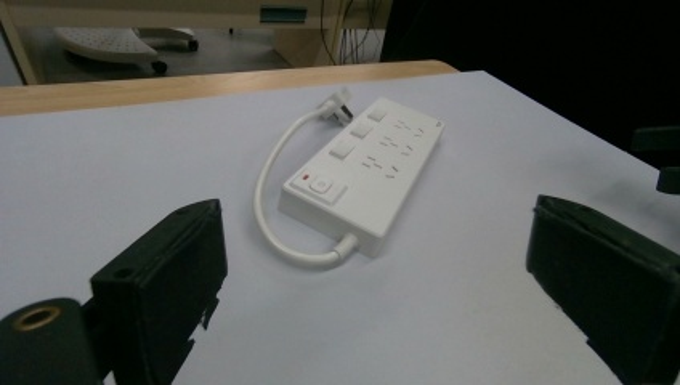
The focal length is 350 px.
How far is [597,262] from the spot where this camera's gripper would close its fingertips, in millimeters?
61

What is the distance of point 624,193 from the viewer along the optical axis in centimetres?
41.4

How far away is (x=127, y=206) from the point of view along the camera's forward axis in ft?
0.823

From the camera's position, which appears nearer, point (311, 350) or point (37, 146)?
point (311, 350)

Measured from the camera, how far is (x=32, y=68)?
1193 millimetres

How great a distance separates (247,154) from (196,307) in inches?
10.22

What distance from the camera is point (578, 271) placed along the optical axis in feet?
0.248

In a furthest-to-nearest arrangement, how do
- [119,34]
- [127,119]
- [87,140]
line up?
[119,34] > [127,119] > [87,140]

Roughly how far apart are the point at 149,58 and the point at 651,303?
1.924 m

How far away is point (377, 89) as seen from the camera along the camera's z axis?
496 millimetres

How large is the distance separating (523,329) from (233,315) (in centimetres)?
19.6

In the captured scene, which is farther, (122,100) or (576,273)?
(122,100)

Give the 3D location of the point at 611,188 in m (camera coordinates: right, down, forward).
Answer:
(0.328, -0.005, 0.417)

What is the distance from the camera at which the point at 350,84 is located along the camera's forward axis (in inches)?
19.29

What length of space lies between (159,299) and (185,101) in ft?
1.153

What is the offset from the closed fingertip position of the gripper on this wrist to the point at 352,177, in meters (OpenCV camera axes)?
(0.000, -0.020, 0.176)

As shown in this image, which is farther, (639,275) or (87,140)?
(87,140)

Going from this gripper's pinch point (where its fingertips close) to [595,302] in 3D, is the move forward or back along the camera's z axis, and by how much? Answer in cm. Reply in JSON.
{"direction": "back", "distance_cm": 4.2}

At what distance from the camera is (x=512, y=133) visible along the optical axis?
1.564 ft

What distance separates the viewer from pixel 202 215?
83 millimetres

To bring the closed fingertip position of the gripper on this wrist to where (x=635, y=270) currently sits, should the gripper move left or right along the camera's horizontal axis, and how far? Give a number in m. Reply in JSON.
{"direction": "right", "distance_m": 0.044}

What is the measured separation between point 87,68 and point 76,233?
1.819 meters

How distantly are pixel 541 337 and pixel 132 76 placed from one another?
1.906 m

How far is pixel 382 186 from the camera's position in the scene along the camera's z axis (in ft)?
0.946

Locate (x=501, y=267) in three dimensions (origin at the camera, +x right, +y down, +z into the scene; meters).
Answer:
(0.131, 0.060, 0.282)

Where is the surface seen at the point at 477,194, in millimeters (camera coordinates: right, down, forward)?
(138, 2, 352)

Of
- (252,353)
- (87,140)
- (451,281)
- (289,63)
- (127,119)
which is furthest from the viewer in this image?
(289,63)
